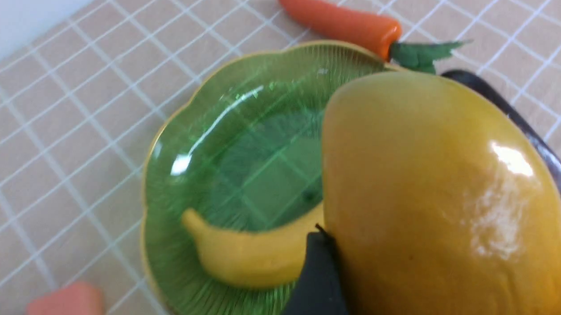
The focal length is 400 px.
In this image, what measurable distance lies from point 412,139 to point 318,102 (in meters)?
0.278

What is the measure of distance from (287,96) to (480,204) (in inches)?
11.57

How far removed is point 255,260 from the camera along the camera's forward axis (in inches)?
10.04

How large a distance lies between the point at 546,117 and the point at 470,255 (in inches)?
12.70

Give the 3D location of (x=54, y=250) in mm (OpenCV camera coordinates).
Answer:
(-187, 77, 335)

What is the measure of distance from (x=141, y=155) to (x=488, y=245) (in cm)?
34.3

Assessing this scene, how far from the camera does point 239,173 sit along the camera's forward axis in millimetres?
350

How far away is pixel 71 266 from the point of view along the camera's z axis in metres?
0.327

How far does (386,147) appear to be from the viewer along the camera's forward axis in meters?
0.092

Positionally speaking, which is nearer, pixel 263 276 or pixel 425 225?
pixel 425 225

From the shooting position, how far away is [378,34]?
0.339 metres

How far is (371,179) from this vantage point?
0.304 feet

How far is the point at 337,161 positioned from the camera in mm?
103

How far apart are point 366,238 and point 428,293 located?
17 millimetres

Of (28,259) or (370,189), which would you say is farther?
(28,259)

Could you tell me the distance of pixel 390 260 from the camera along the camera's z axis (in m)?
0.087

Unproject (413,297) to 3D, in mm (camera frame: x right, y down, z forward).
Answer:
(28, 29, 84)

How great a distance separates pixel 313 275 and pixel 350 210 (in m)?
0.018

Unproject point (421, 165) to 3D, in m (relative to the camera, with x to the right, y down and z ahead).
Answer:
(0.031, 0.002, 0.087)

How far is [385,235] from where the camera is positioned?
0.289 feet
